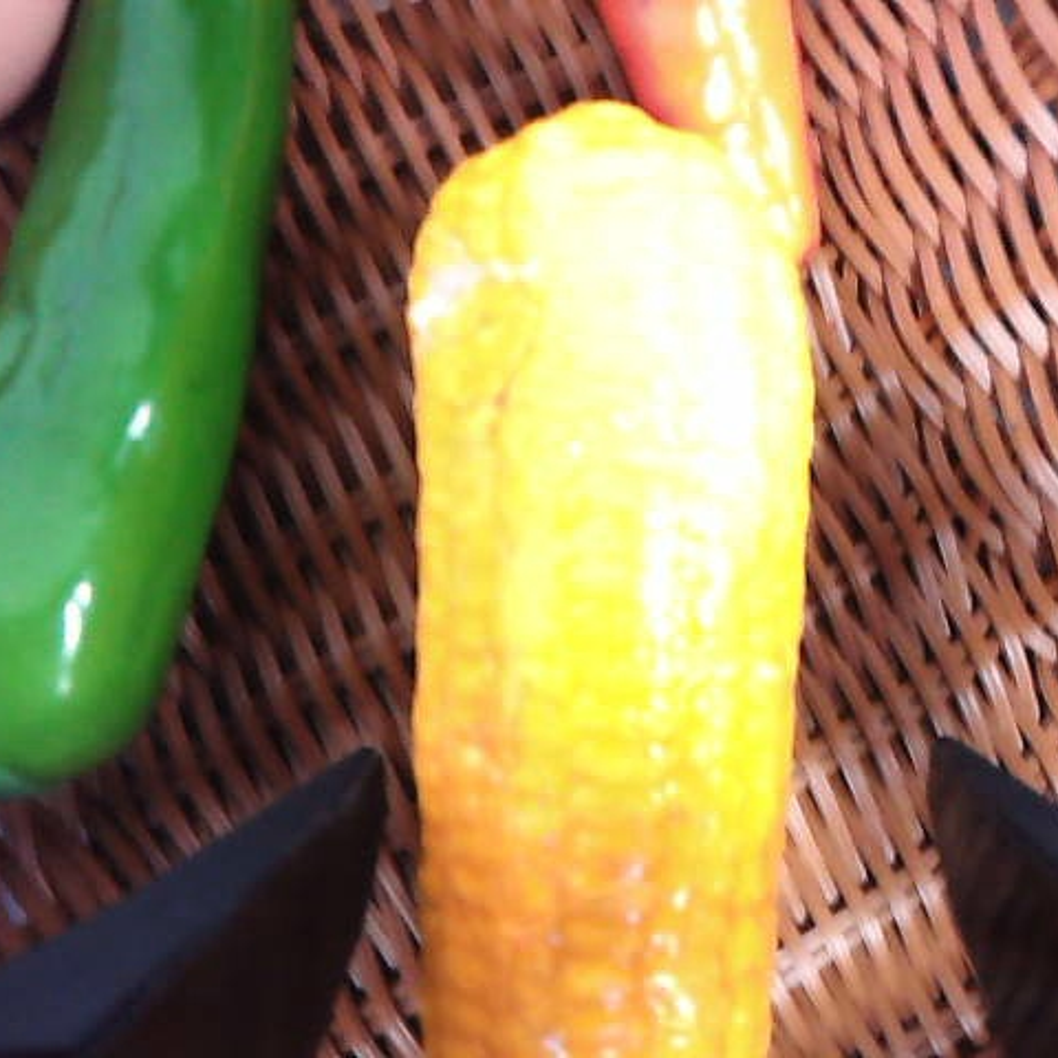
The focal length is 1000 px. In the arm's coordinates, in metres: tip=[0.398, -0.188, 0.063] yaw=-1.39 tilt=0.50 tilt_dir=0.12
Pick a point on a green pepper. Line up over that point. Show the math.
Green pepper: pixel (91, 441)
Spot straight below the gripper: (668, 770)
Error right in the image ~ -0.067 m
Error up in the image ~ 0.040 m
Image right, in the arm's axes = (cos(yaw), sin(yaw)) = (cos(-1.39), sin(-1.39)) = (0.180, -0.984)
Image up, in the arm's axes = (-sin(yaw), cos(yaw)) = (0.984, 0.180)
Move = error right * image right + error up * image up = -0.067 * (0.180, -0.984) + 0.040 * (0.984, 0.180) = (0.027, 0.073) m
Target = tip + move = (0.398, -0.188) + (0.027, 0.073) = (0.425, -0.115) m
Length of the move = sqrt(0.027**2 + 0.073**2) = 0.078 m
Lined up before moving (within 0.02 m)? 0.078 >= 0.02, so no
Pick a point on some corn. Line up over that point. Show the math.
Corn: pixel (611, 598)
Spot straight below the gripper: (668, 770)
Error right in the image ~ -0.006 m
Error up in the image ~ 0.019 m
Image right, in the arm's axes = (cos(yaw), sin(yaw)) = (cos(-1.39), sin(-1.39)) = (0.180, -0.984)
Image up, in the arm's axes = (-sin(yaw), cos(yaw)) = (0.984, 0.180)
Move = error right * image right + error up * image up = -0.006 * (0.180, -0.984) + 0.019 * (0.984, 0.180) = (0.018, 0.009) m
Target = tip + move = (0.398, -0.188) + (0.018, 0.009) = (0.416, -0.179) m
Length of the move = sqrt(0.018**2 + 0.009**2) = 0.02012 m
Lined up before moving (within 0.02 m)? 0.02012 >= 0.02, so no
